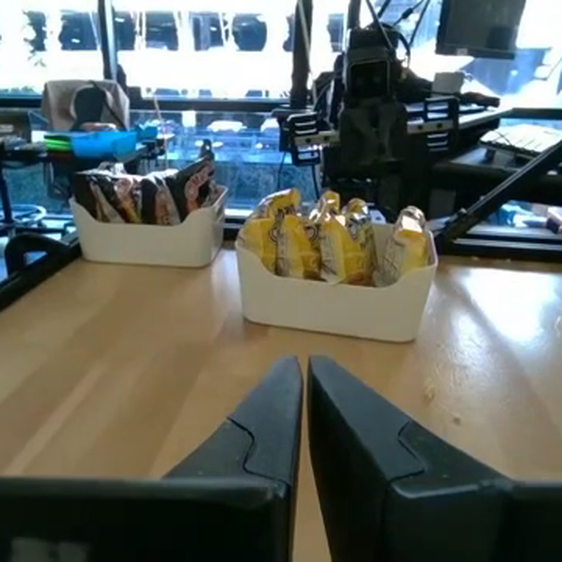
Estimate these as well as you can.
gripper opening for the yellow Maruchan noodle packet at column 298, row 248:
40 millimetres.
length of the yellow Maruchan noodle packet at column 298, row 248:
59 millimetres.
